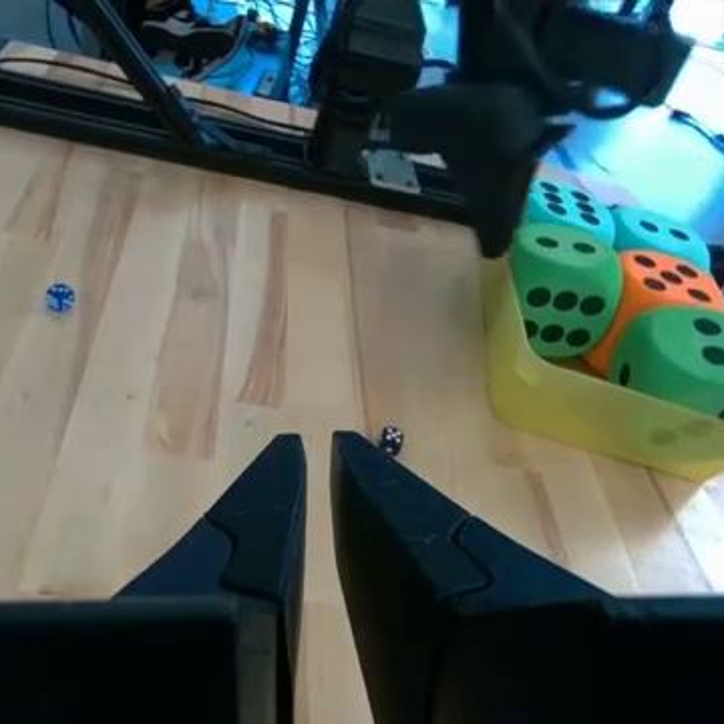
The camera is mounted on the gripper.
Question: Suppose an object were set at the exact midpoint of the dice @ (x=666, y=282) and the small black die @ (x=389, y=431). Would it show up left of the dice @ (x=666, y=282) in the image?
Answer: yes

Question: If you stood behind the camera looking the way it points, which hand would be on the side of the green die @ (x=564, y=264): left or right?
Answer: right

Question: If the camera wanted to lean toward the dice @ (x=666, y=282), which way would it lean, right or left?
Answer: right

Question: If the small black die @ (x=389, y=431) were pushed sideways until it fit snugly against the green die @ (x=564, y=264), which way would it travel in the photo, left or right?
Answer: right

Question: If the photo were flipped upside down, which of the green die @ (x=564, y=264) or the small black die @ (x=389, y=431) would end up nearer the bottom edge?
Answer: the green die

